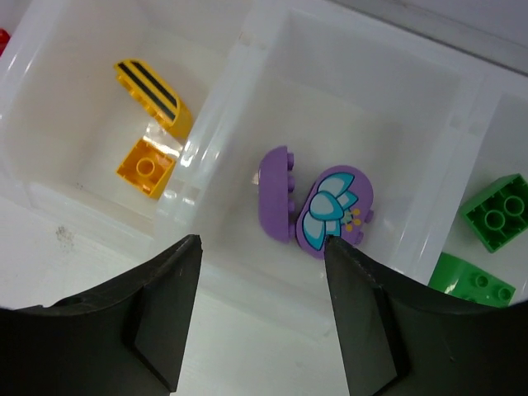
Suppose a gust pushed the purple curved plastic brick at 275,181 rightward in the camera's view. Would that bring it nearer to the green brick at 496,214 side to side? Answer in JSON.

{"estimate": "yes"}

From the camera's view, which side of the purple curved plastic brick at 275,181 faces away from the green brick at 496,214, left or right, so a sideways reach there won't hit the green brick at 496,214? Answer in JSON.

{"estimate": "left"}

